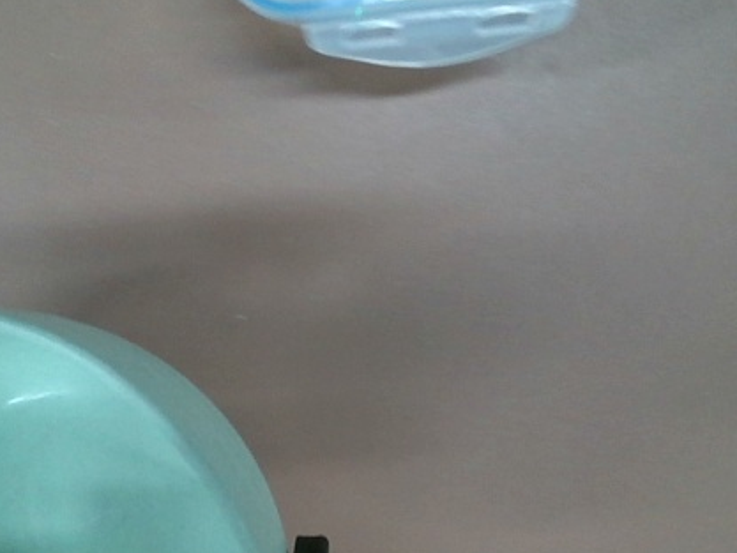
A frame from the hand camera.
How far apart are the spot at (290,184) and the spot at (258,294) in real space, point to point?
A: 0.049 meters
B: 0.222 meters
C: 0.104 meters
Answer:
A: 0.049 meters
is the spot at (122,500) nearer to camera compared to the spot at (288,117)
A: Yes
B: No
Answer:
A: Yes
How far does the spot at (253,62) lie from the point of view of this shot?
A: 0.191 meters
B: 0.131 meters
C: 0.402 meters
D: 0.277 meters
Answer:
D: 0.277 meters
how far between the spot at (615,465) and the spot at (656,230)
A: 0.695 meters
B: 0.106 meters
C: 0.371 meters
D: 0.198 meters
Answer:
B: 0.106 meters
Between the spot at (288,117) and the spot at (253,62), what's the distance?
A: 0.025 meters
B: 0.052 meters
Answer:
A: 0.025 meters
